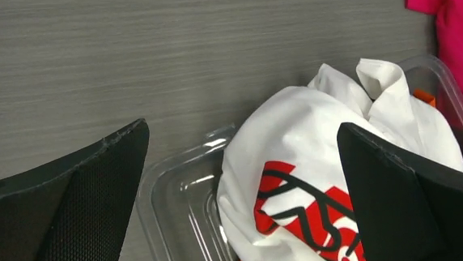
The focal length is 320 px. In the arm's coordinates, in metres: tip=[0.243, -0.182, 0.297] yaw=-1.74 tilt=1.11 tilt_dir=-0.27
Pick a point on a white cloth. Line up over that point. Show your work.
White cloth: pixel (293, 130)
Where the gripper would land: (210, 148)
Gap right in the image ~ 0.066 m
Gap up in the image ~ 0.010 m
Image right, in the arm's axes = (cos(yaw), sin(yaw)) = (cos(-1.74), sin(-1.74)) = (-0.168, -0.986)
Image up, in the arm's axes = (-sin(yaw), cos(yaw)) = (0.986, -0.168)
Move = gap right * image right + gap up * image up = 0.066 * (-0.168, -0.986) + 0.010 * (0.986, -0.168) = (-0.001, -0.067) m
New position = tip + move = (0.243, -0.182) + (-0.001, -0.067) = (0.242, -0.249) m
Length of the move = sqrt((-0.001)**2 + (-0.067)**2) = 0.067 m
Already lined up (within 0.02 m)? 0.067 >= 0.02, so no
